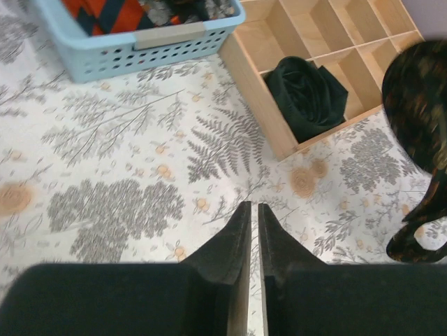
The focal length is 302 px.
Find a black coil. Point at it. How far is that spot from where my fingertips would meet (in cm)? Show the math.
Where the fingertips would meet: at (256, 209), depth ≈ 14.9 cm
Black coil: at (308, 95), depth ≈ 43.7 cm
Forward = object depth - fingertip depth = 43.7 - 14.9 = 28.8 cm
Right of the fingertips ≈ 7.2 cm
Down from the fingertips ≈ -13.0 cm
Distance = √(forward² + right² + down²) = √(28.8² + 7.2² + (-13.0)²) = 32.4 cm
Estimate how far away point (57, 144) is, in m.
0.309
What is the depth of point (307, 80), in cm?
43.8
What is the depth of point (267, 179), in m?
0.412
